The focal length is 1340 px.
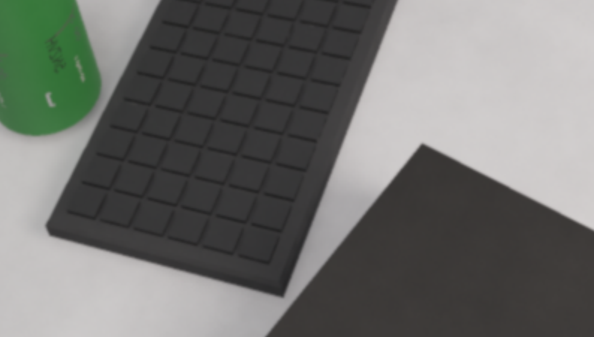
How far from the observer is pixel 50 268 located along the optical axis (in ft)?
2.255

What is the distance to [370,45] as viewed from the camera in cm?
73.5

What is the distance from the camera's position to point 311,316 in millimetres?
594

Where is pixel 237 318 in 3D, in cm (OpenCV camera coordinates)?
(-2.9, 7.3, 66.2)

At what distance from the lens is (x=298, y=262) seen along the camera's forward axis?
0.677 meters

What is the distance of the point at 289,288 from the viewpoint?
0.669 meters

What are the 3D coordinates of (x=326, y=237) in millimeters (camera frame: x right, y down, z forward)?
(15, 35, 684)

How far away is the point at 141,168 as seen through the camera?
69.8 centimetres

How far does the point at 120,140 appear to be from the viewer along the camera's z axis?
0.710 meters

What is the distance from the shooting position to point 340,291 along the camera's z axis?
1.969 ft

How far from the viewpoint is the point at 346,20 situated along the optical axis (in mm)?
743
